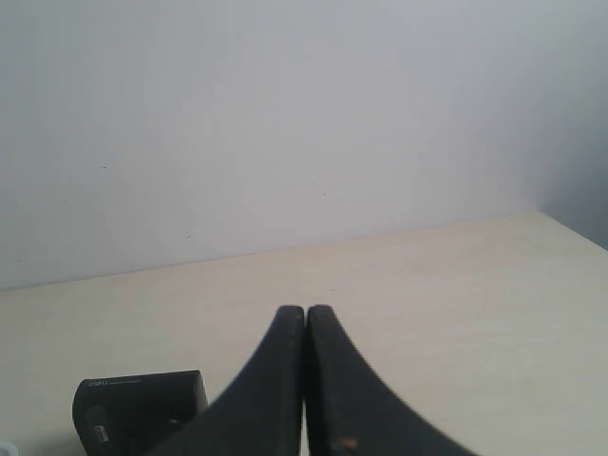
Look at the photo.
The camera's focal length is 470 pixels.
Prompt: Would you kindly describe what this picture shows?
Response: A gripper's dark, pointed fingers reach over a mostly empty light-coloured surface with a black object on it, in front of a plain wall.

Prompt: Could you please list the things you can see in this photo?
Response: I can see a pale tabletop, a plain grey wall, a black rounded object, dark gripper fingers and part of a white item at the edge.

Prompt: Compute the depth of the surface at x=538, y=86 in camera coordinates. (Unit: cm) Round it.
Response: 65 cm

Prompt: Tell me the distance from the viewpoint to the table at pixel x=532, y=275. (Unit: cm) Round it.
Response: 58 cm

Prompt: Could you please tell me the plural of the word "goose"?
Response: The plural of "goose" is "geese".

Prompt: Is the surface at x=530, y=52 more than 39 cm from where the picture was taken? True or false?
Response: True

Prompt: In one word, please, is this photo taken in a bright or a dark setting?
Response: Bright

